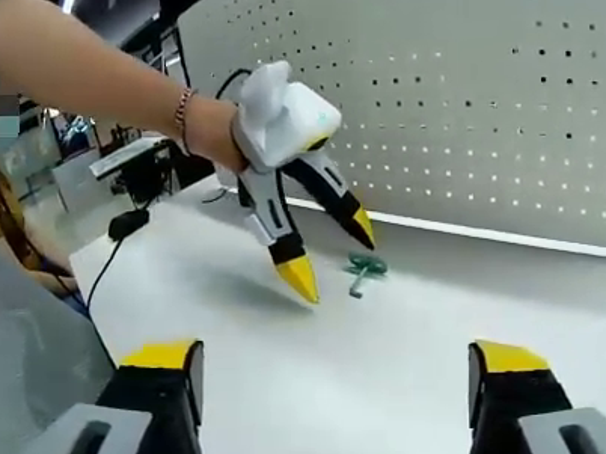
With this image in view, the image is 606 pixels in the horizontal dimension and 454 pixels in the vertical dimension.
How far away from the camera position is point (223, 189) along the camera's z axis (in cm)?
66.2

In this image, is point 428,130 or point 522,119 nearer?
point 522,119

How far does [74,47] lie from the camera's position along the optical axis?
19.4 cm

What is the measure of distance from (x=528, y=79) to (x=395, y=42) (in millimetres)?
140

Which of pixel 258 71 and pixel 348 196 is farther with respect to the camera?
pixel 348 196

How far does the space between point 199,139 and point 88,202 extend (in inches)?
181.07

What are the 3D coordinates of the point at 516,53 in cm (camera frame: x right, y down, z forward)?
(18.8, -15.1, 20.5)

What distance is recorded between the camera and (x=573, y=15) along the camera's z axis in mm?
147

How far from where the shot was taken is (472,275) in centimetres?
28.2

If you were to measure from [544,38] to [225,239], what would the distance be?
46.8cm

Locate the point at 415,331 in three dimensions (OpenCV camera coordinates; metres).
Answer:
(0.092, 0.089, 0.247)

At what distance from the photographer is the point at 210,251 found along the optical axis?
0.445 m

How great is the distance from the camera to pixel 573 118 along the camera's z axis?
0.197 m

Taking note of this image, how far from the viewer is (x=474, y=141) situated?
0.279 metres

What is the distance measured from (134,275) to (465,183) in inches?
18.03

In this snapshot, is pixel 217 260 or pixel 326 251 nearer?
pixel 326 251

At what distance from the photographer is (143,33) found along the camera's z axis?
0.634m
